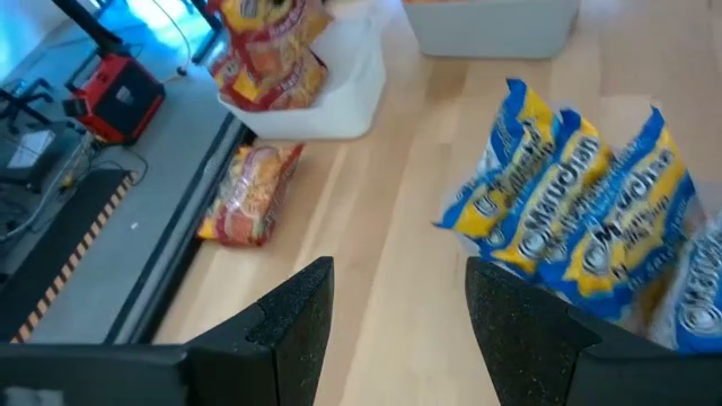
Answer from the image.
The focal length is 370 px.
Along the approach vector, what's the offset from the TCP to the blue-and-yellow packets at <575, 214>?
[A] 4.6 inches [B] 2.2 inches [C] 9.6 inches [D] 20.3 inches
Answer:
[A] 4.6 inches
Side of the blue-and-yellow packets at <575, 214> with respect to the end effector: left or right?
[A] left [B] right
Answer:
[B] right
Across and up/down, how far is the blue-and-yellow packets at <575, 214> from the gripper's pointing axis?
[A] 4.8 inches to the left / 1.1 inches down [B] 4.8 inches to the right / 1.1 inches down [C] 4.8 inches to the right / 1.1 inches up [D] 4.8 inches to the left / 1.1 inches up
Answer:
[B] 4.8 inches to the right / 1.1 inches down
